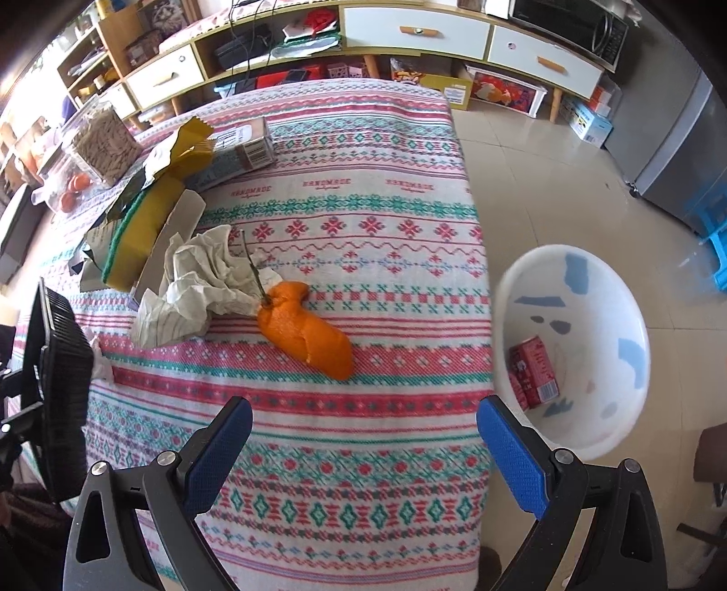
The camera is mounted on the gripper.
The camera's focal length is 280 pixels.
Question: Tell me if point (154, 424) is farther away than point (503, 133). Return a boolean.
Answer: False

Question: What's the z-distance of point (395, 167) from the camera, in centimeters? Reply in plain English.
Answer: It's roughly 22.2 centimetres from the lens.

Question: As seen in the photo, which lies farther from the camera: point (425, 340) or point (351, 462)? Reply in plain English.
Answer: Farther: point (425, 340)

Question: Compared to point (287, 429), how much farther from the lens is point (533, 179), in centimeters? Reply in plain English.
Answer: 48.8 centimetres.

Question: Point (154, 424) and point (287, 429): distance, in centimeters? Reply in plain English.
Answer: Around 11.1 centimetres, point to point.

